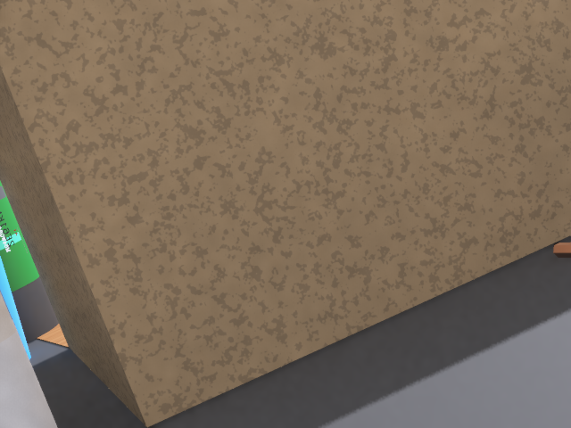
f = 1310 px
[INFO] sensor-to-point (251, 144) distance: 0.627m
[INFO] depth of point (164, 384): 0.618m
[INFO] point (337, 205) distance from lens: 0.640m
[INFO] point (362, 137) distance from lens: 0.643m
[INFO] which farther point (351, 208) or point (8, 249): point (8, 249)
